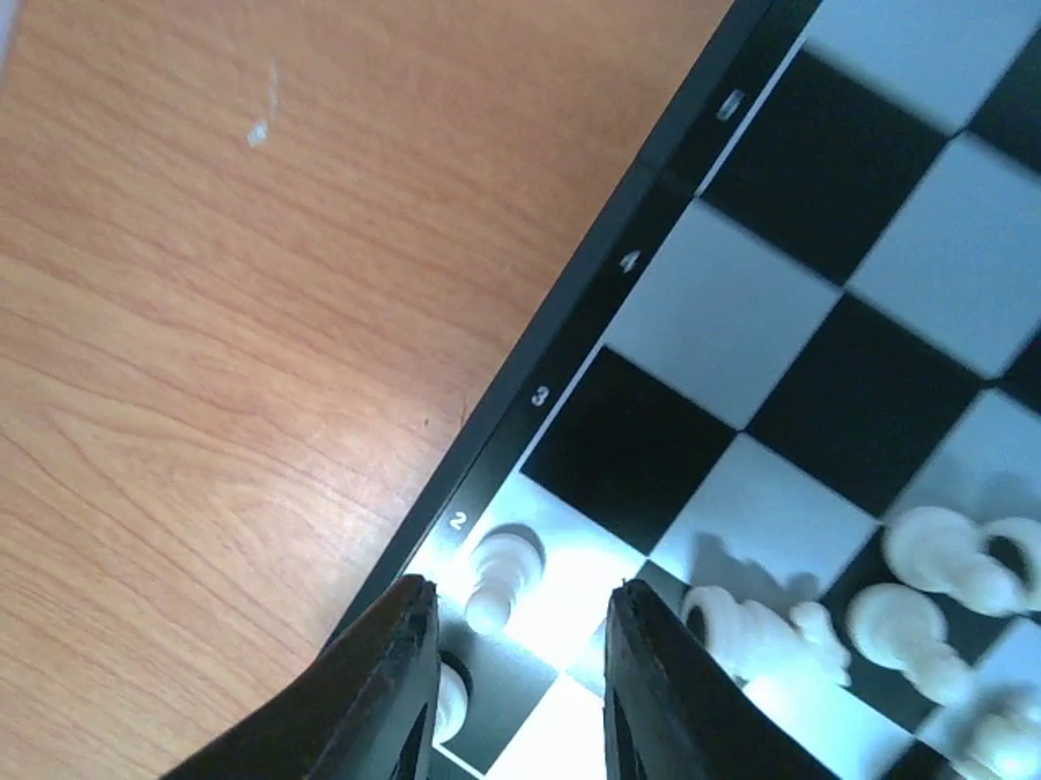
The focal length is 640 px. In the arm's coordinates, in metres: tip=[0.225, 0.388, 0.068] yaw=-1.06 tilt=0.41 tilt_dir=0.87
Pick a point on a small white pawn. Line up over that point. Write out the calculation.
Small white pawn: at (508, 564)
Where the gripper would land: (557, 526)
Offset right in the image ≈ -0.009 m
Offset up in the image ≈ -0.006 m
Image right, in the arm's axes = (cos(yaw), sin(yaw)) = (cos(-1.06), sin(-1.06)) = (0.489, -0.872)
Image up, in the arm's axes = (-sin(yaw), cos(yaw)) = (0.872, 0.489)
Move = offset right × image right + offset up × image up = -0.009 × (0.489, -0.872) + (-0.006) × (0.872, 0.489) = (-0.010, 0.005) m
New position = tip + move = (0.225, 0.388) + (-0.010, 0.005) = (0.215, 0.393) m
Distance to move = √((-0.010)² + 0.005²) = 0.011 m
Lined up already (within 0.02 m)? 0.011 < 0.02, so yes
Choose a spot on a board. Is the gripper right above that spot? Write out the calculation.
Board: at (789, 358)
Where the gripper would land: (557, 526)
Offset right in the image ≈ 0.044 m
Offset up in the image ≈ 0.034 m
Image right, in the arm's axes = (cos(yaw), sin(yaw)) = (cos(-1.06), sin(-1.06)) = (0.489, -0.872)
Image up, in the arm's axes = (-sin(yaw), cos(yaw)) = (0.872, 0.489)
Move = offset right × image right + offset up × image up = 0.044 × (0.489, -0.872) + 0.034 × (0.872, 0.489) = (0.051, -0.022) m
New position = tip + move = (0.225, 0.388) + (0.051, -0.022) = (0.276, 0.366) m
Distance to move = √(0.051² + (-0.022)²) = 0.056 m
Lined up (within 0.02 m)? 0.056 ≥ 0.02, so no
